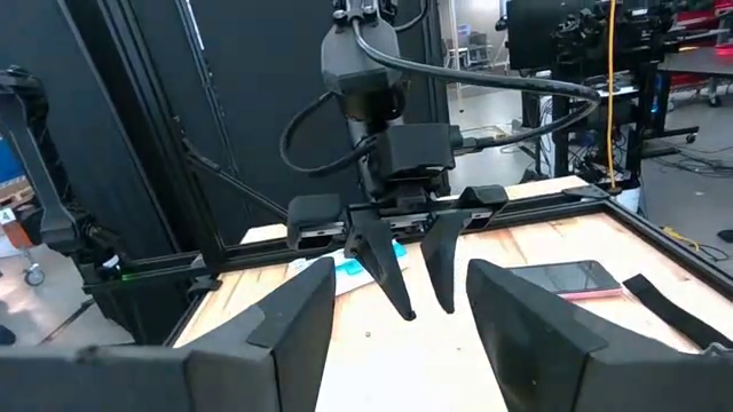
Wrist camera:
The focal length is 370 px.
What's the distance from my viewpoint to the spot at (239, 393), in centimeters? about 4.5 cm
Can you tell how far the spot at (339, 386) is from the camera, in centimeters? about 42.1 cm
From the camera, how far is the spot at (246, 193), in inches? about 26.0 in
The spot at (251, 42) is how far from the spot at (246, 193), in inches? about 15.5 in
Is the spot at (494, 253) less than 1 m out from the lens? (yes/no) yes
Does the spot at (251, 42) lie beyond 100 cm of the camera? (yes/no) no
